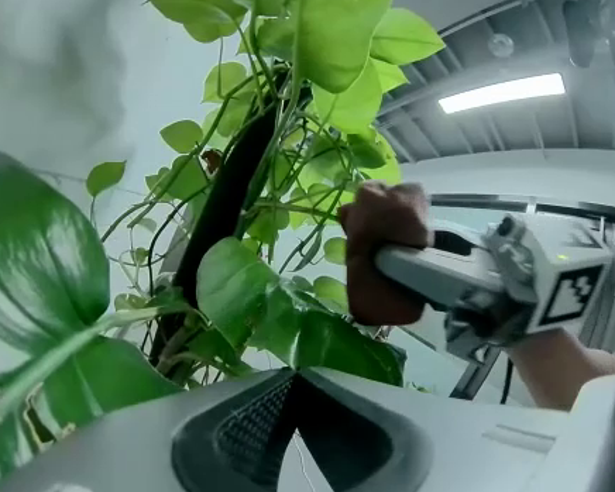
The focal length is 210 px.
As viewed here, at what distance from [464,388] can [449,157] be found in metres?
3.04

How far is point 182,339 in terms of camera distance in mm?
274

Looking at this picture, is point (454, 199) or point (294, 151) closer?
point (294, 151)

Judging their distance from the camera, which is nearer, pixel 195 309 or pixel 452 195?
pixel 195 309

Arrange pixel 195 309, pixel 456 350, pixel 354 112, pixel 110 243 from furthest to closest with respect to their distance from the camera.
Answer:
pixel 110 243 → pixel 195 309 → pixel 354 112 → pixel 456 350

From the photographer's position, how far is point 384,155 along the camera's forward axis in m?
0.36

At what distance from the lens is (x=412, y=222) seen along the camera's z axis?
144 millimetres

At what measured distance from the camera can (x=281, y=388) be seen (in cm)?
8.5

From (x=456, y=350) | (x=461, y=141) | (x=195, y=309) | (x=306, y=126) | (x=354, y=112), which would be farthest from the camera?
(x=461, y=141)

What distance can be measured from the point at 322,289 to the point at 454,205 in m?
3.02

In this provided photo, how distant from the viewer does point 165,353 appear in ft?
0.88

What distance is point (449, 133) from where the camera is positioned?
8.140 feet

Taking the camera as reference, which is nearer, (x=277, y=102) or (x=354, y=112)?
(x=354, y=112)

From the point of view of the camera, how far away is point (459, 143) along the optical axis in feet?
8.27

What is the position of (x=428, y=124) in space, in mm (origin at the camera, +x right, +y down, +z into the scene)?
(1653, -1689, 2565)

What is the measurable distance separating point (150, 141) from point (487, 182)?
10.519 feet

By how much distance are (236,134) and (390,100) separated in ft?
10.27

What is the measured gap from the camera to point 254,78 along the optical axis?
0.991 ft

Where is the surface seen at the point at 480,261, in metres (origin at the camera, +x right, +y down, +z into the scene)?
(0.141, 0.010, 0.148)

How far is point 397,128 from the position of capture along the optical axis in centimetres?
295.8

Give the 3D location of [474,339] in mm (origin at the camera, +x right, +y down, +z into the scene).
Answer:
(155, 82, 157)

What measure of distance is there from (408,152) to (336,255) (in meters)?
3.75

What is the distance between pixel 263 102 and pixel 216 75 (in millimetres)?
231
